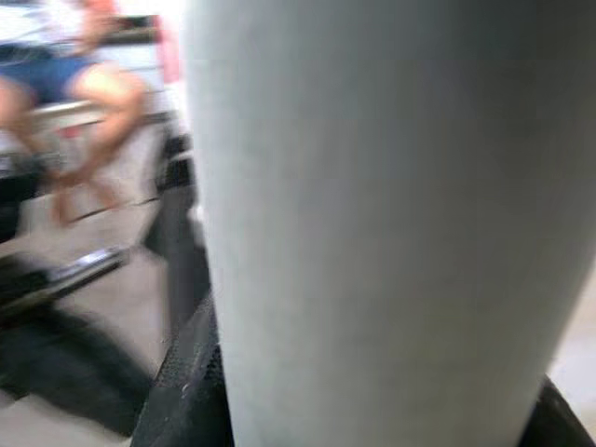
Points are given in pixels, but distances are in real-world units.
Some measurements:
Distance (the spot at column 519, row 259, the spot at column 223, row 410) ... 5.1 centimeters
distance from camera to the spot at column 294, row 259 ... 5.0 centimeters
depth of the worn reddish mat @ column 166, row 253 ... No worn reddish mat visible
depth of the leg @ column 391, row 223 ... 4.6 centimeters
